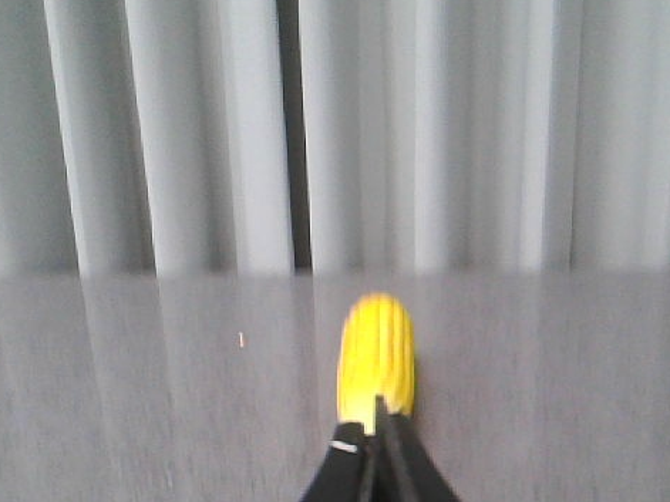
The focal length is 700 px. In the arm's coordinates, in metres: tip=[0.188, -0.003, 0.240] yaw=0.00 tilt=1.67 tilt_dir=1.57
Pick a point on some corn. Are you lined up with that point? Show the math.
Corn: pixel (379, 359)
Going straight down, the gripper lands: below the picture
Gap right in the picture: about -0.003 m
Gap up in the picture: about 0.279 m
Picture right, in the arm's axes = (cos(yaw), sin(yaw)) = (cos(0.00), sin(0.00)) = (1.000, 0.000)
Picture up, in the arm's axes = (-sin(yaw), cos(yaw)) = (0.000, 1.000)
Move = gap right * picture right + gap up * picture up = -0.003 * (1.000, 0.000) + 0.279 * (0.000, 1.000) = (-0.003, 0.279) m
Goal = tip + move = (0.188, -0.003) + (-0.003, 0.279) = (0.185, 0.276) m
Length of the move = sqrt((-0.003)^2 + 0.279^2) = 0.279 m
Lined up (within 0.02 m)? 0.279 >= 0.02, so no
